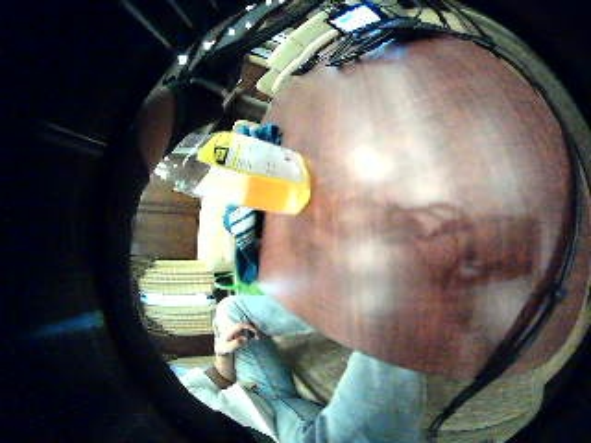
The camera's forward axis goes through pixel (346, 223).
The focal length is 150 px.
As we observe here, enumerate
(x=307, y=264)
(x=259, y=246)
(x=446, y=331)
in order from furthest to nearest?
(x=259, y=246) → (x=307, y=264) → (x=446, y=331)

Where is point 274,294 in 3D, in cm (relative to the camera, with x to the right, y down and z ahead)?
(-11.8, 11.6, 21.1)

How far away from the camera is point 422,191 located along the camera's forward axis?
0.084 meters

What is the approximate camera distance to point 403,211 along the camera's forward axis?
0.090 metres

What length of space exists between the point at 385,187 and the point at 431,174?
33 mm

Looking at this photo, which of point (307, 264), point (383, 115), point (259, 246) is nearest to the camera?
point (383, 115)

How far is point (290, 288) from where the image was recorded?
174 millimetres

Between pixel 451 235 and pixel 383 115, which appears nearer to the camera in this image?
pixel 451 235

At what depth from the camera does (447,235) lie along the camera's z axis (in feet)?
0.231

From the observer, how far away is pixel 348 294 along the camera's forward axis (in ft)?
0.370

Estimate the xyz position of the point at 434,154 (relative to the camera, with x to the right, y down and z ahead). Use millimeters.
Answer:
(56, -44, 79)

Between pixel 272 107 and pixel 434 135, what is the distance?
0.625 metres

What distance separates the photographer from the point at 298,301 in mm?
163

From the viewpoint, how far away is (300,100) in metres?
0.235

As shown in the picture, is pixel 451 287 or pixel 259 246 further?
pixel 259 246

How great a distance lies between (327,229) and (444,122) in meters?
0.126

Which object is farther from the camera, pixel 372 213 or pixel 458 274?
pixel 372 213

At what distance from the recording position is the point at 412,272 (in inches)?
3.20

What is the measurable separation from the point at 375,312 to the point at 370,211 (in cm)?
7.4

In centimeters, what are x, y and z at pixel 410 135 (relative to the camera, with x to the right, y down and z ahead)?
(4.6, -6.2, 8.9)

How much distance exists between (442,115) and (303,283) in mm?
199

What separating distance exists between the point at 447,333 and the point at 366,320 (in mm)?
61

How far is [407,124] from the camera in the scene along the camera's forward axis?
91mm
